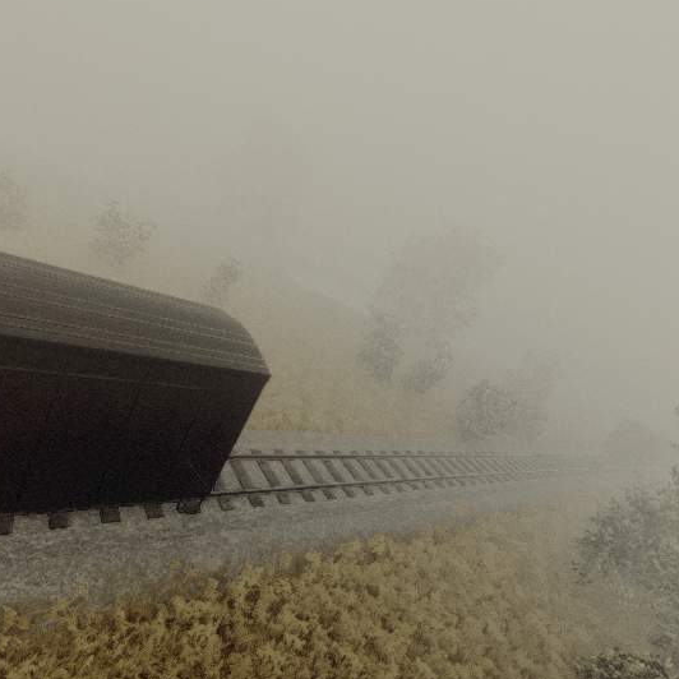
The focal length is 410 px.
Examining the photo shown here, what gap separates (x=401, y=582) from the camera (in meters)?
13.3

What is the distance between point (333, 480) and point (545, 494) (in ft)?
57.4

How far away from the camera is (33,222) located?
82.1ft

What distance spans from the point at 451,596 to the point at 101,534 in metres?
10.7

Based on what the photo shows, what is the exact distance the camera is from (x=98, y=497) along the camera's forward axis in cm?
850

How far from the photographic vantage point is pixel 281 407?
19.5m

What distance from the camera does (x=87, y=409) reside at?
7385 millimetres

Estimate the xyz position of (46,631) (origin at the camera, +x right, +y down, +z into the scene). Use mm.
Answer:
(-5438, 5392, 7637)

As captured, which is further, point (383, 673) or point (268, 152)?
point (268, 152)

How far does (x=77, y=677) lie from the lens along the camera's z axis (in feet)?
23.9

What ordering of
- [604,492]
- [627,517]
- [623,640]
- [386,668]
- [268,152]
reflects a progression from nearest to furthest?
[386,668]
[623,640]
[627,517]
[604,492]
[268,152]

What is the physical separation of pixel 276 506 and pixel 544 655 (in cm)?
994

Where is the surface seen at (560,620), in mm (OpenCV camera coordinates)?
(8066, 10256, 15370)

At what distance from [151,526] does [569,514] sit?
2488 centimetres

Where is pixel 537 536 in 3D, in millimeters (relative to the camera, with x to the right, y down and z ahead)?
(9929, 9863, 20972)

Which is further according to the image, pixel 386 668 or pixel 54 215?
pixel 54 215

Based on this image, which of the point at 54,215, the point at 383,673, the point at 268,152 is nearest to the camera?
the point at 383,673

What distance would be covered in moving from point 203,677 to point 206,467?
4063 millimetres

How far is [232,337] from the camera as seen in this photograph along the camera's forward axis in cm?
972

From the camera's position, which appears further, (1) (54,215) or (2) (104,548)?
(1) (54,215)

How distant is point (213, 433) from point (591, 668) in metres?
13.9
